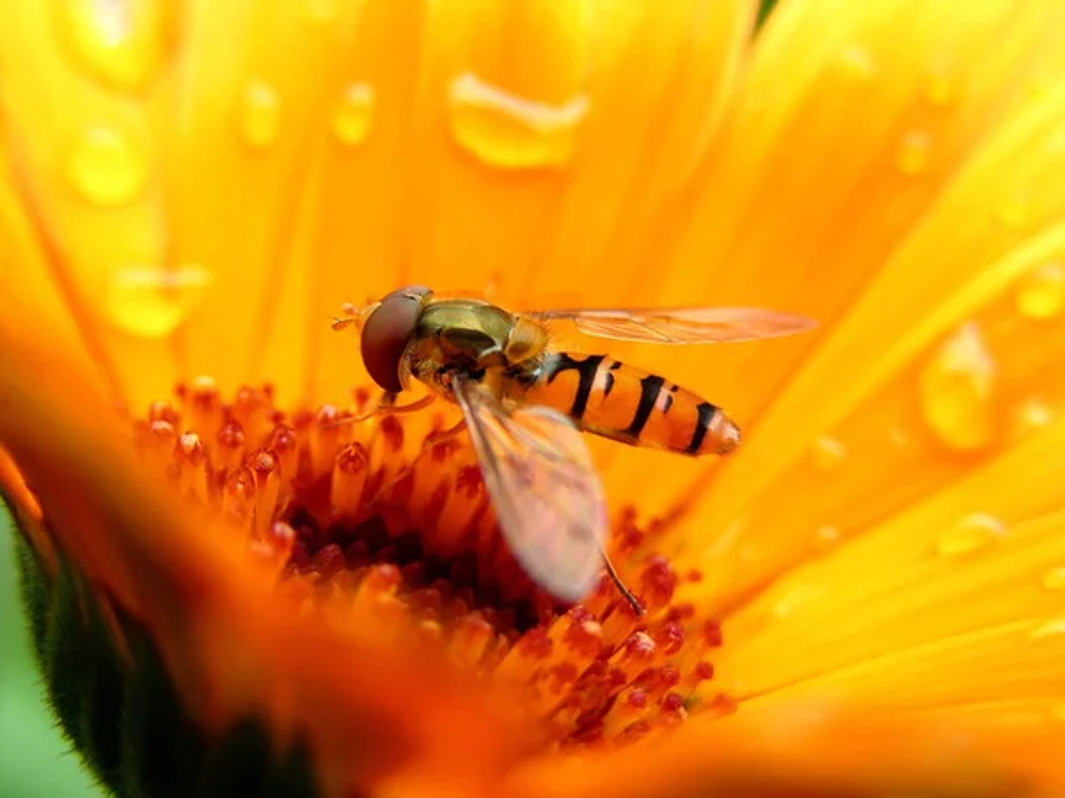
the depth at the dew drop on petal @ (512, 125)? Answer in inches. 2.6
